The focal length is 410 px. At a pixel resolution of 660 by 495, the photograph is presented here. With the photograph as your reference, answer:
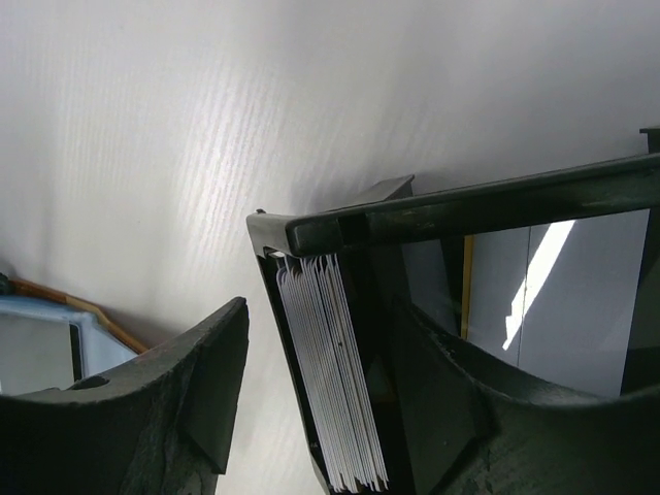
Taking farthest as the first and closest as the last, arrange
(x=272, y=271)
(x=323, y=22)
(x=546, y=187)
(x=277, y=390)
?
(x=277, y=390) → (x=323, y=22) → (x=272, y=271) → (x=546, y=187)

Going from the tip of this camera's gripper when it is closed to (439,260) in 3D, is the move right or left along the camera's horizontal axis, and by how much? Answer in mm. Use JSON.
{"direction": "right", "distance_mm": 49}

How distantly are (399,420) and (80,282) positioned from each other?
0.198m

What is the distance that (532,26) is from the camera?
136 mm

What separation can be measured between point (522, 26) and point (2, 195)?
0.279 metres

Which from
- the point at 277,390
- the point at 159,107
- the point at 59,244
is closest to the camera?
the point at 159,107

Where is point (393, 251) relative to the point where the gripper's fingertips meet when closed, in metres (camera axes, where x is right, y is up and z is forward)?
(0.029, 0.020, 0.010)

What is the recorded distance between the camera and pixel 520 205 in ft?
0.276

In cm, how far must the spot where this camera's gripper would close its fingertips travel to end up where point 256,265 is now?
5.6

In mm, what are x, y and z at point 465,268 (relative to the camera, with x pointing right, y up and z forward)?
(55, -7, 163)

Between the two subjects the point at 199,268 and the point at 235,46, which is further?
the point at 199,268

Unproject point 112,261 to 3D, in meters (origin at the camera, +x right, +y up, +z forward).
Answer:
(-0.120, -0.006, 0.221)

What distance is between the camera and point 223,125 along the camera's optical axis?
18.0 cm

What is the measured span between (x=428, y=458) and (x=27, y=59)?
0.255 meters

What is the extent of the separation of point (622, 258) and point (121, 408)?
164 mm

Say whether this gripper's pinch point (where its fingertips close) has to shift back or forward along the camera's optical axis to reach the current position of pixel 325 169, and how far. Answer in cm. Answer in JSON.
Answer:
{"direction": "forward", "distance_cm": 2.2}

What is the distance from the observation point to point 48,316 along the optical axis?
232 mm

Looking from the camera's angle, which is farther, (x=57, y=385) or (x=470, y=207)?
(x=57, y=385)

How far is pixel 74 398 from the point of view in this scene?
6.0 centimetres

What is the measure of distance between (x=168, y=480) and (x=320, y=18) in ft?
0.521

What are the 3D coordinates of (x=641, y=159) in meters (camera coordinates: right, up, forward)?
(0.061, 0.018, 0.078)

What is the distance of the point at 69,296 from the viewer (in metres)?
0.238

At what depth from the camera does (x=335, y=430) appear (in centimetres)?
13.8

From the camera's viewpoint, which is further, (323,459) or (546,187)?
(323,459)

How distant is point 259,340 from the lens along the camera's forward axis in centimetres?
20.5

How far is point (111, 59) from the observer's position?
0.189 meters

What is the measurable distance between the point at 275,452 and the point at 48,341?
14.9 cm
